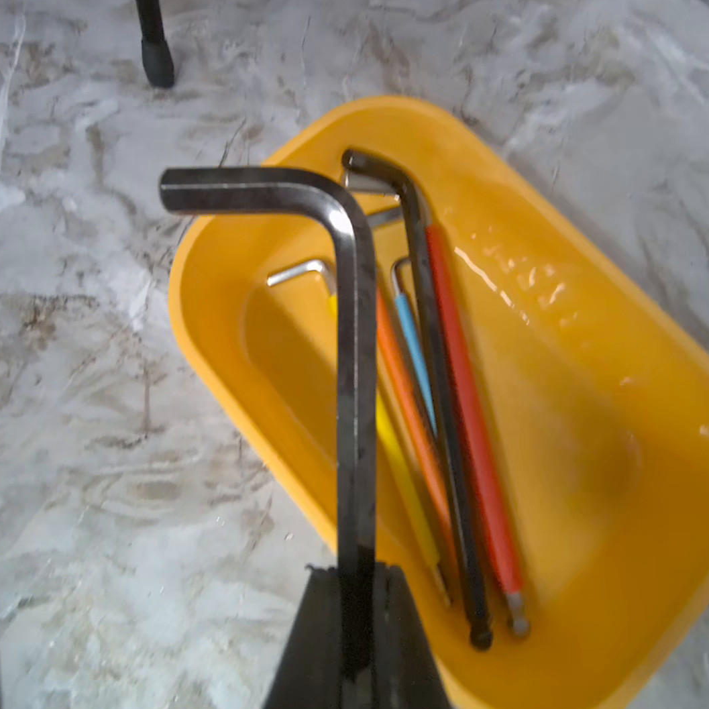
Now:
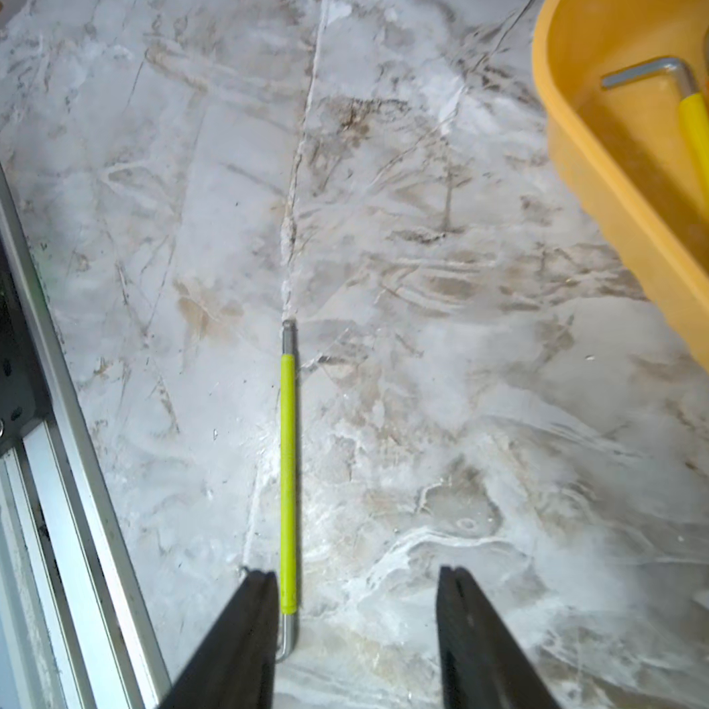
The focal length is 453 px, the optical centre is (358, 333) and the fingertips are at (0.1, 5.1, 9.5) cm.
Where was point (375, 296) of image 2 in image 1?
[78, 515]
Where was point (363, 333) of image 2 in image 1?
[68, 561]
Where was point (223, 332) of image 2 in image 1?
out of view
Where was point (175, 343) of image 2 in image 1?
out of view
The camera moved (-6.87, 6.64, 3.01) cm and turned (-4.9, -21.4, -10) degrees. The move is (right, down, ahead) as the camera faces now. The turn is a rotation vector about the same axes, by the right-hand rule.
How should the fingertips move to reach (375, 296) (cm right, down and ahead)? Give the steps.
Same point in image 1: (78, 515)
Lens distortion: small, but non-square pixels can throw off triangulation
Estimated depth ≈ 24.8 cm
Right of the camera = (x - centre x) * depth / focal length = (375 - 358) * 24.8 / 453 = 0.9 cm
Down from the camera = (y - centre y) * depth / focal length = (296 - 333) * 24.8 / 453 = -2.0 cm
Offset = (right, down, depth) - fingertips = (0.9, -2.0, 24.8) - (0.1, 5.1, 9.5) = (0.8, -7.1, 15.3) cm
Is that point where the fingertips would close? no
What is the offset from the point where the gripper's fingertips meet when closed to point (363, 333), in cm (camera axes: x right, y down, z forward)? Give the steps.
Same point in image 1: (68, 561)
Lens distortion: small, but non-square pixels can throw off triangulation
Estimated depth ≈ 24.6 cm
Right of the camera = (x - centre x) * depth / focal length = (363 - 358) * 24.6 / 453 = 0.3 cm
Down from the camera = (y - centre y) * depth / focal length = (333 - 333) * 24.6 / 453 = 0.0 cm
Offset = (right, down, depth) - fingertips = (0.3, 0.0, 24.6) - (0.1, 5.1, 9.5) = (0.2, -5.1, 15.1) cm
Is that point where the fingertips would close? no
